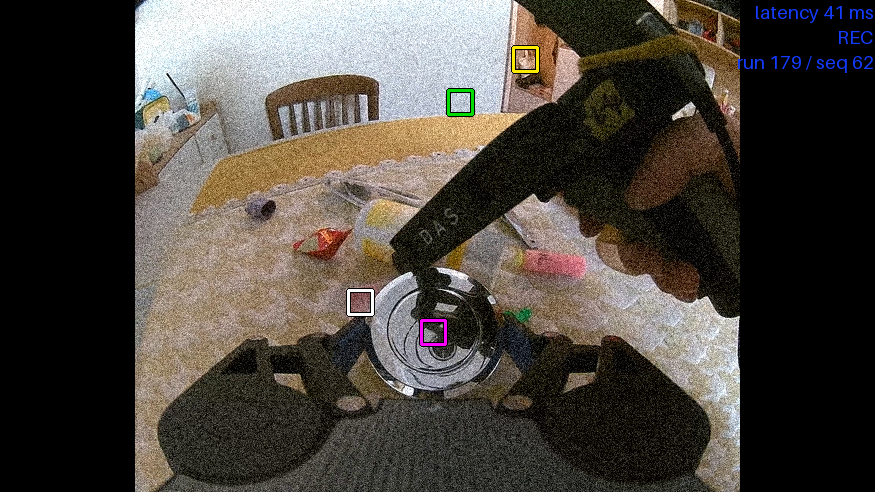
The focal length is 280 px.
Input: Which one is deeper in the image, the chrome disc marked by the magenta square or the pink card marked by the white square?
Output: the pink card
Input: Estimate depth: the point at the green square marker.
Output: about 1178 millimetres
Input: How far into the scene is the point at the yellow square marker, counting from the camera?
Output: about 2369 millimetres
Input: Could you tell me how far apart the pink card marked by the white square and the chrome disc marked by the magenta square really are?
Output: about 77 millimetres
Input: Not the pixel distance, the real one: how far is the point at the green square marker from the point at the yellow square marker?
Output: about 1977 millimetres
